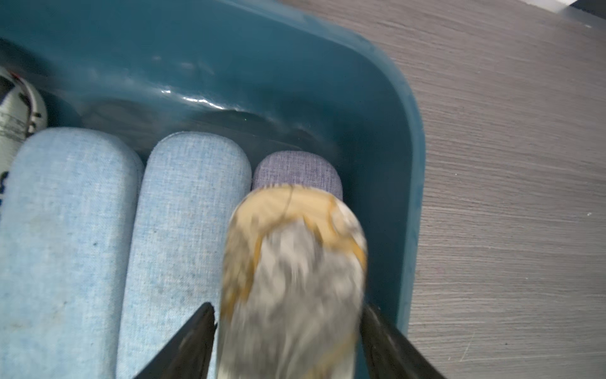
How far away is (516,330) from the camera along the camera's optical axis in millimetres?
204

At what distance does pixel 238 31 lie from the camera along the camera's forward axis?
9.3 cm

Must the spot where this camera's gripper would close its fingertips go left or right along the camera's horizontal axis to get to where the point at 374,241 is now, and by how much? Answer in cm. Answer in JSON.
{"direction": "right", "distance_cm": 4.5}

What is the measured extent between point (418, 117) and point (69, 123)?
19.7 cm

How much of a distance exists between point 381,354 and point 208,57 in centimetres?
14.3

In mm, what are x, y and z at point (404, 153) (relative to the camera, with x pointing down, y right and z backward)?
(-17, 56, -105)

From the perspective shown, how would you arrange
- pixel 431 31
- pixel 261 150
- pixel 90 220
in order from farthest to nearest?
1. pixel 431 31
2. pixel 261 150
3. pixel 90 220

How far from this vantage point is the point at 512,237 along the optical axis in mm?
205

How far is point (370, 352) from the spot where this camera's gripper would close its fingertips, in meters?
0.03

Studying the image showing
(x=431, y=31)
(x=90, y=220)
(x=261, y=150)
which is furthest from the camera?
(x=431, y=31)

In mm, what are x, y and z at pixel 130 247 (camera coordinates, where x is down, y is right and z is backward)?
(26, -80, -105)

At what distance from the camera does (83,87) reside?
0.13 meters

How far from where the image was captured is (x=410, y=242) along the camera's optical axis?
0.329ft

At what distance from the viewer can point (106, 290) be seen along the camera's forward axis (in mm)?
102

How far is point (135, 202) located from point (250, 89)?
0.09 meters

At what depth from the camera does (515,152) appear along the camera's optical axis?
0.21 m

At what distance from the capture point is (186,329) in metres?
0.08

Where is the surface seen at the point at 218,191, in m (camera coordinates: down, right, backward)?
(0.000, -0.038, -0.110)

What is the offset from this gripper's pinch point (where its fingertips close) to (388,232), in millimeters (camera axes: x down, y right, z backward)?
(-31, 49, -15)

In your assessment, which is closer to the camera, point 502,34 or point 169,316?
point 169,316

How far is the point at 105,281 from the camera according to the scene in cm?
10.2

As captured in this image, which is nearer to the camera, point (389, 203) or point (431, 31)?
point (389, 203)

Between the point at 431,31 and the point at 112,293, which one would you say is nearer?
the point at 112,293

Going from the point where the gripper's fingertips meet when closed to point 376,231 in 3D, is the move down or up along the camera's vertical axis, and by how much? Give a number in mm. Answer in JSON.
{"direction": "up", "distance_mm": 30}

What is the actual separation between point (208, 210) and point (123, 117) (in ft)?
0.29

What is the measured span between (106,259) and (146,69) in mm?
98

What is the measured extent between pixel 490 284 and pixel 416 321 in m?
0.08
